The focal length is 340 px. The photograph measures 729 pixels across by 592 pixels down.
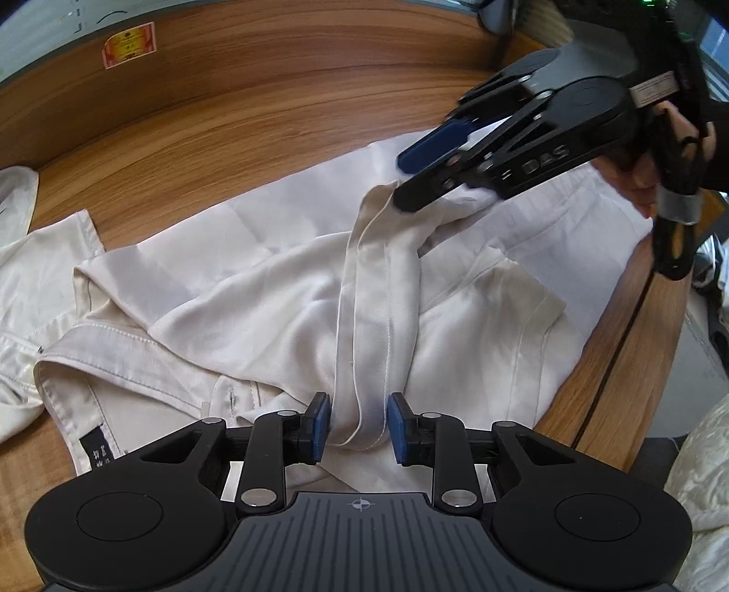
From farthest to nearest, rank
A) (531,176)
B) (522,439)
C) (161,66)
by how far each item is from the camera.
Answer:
(161,66) > (531,176) > (522,439)

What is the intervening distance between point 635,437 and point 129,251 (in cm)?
41.5

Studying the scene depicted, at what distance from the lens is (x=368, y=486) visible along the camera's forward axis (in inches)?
6.05

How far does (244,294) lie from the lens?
199mm

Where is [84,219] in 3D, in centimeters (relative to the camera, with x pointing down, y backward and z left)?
(-7.6, -20.9, 23.5)

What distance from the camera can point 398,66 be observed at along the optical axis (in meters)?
0.472

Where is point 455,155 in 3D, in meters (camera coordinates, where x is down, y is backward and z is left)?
(-0.075, -0.151, -0.045)

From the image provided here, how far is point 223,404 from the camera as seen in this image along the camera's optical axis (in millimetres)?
162

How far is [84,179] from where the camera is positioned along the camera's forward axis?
24.3cm

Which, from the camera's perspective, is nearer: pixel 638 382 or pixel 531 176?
pixel 531 176

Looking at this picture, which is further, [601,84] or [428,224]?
[428,224]

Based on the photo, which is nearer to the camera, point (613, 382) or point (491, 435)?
point (491, 435)

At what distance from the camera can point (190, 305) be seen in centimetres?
18.4

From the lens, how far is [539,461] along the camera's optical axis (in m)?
0.074

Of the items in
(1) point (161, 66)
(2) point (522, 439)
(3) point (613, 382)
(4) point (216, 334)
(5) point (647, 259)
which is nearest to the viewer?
(2) point (522, 439)

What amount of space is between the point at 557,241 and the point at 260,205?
0.279 metres

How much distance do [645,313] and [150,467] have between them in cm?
42.2

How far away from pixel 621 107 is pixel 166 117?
1.404 feet

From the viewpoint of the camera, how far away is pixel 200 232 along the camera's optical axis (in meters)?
0.218

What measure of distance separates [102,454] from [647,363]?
0.440m

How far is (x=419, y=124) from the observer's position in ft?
1.192

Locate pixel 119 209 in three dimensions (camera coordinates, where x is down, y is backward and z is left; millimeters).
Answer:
(-86, -230, 210)

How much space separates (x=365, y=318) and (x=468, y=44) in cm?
64.5
